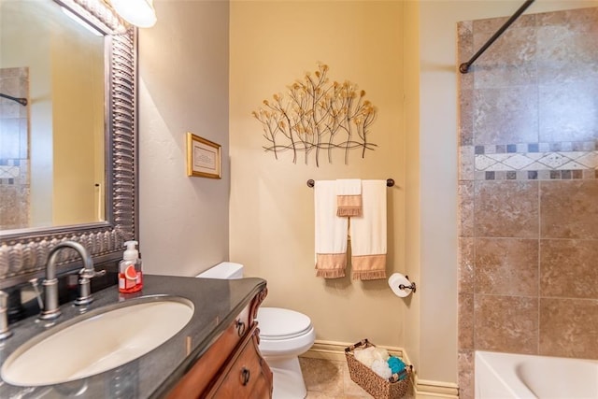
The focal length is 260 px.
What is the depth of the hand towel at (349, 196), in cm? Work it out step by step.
Edges: (349, 179), (349, 217)
Physical size ≈ 26.4 cm
Size in pixels = 217 - 179 = 38 px
Distance from the camera = focal length · physical size / size in pixels = 260 · 26.4 / 38 = 180.6 cm
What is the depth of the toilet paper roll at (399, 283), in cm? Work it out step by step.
Edges: (399, 272), (399, 297)
Physical size ≈ 15.4 cm
Size in pixels = 297 - 272 = 25 px
Distance from the camera = focal length · physical size / size in pixels = 260 · 15.4 / 25 = 160.2 cm
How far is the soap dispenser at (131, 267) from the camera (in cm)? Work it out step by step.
Edges: (128, 240), (130, 293)
Physical size ≈ 17.4 cm
Size in pixels = √((130 - 128)² + (293 - 240)²) = 53 px
Distance from the camera = focal length · physical size / size in pixels = 260 · 17.4 / 53 = 85.4 cm
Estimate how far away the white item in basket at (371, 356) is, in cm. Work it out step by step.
Edges: (356, 359), (389, 354)
Physical size ≈ 21.8 cm
Size in pixels = √((389 - 356)² + (359 - 354)²) = 33 px
Distance from the camera = focal length · physical size / size in pixels = 260 · 21.8 / 33 = 171.8 cm
